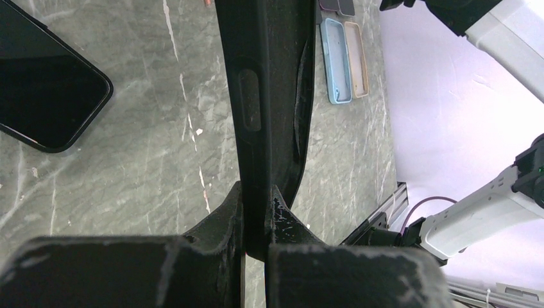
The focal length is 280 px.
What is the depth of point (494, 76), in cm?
62.0
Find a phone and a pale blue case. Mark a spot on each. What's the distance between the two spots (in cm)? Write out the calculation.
Phone: at (55, 89), depth ≈ 20.2 cm
Pale blue case: at (333, 35), depth ≈ 51.4 cm
Offset across the image ≈ 32.5 cm
Depth offset = 51.4 - 20.2 = 31.2 cm
Straight-line distance = sqrt(offset across the image^2 + depth offset^2) = sqrt(32.5^2 + 31.2^2) = 45.1 cm
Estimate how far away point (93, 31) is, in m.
0.230
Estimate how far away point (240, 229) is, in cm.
8.6
